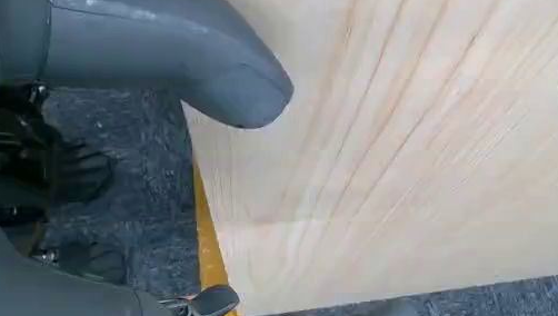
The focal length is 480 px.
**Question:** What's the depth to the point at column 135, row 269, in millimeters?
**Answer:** Relative to the camera, the point at column 135, row 269 sits at a depth of 669 mm.

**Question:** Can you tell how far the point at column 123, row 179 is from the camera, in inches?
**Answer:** In this image, the depth of the point at column 123, row 179 is roughly 28 in.

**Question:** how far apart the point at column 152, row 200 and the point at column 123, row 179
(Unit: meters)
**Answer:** The point at column 152, row 200 and the point at column 123, row 179 are 0.05 m apart.

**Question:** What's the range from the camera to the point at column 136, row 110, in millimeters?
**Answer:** Looking through the camera, the point at column 136, row 110 is about 746 mm away.

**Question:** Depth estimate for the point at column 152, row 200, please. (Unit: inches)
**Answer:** Measured from the camera, the point at column 152, row 200 is 28 in away.

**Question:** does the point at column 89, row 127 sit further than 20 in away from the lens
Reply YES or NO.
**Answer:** YES

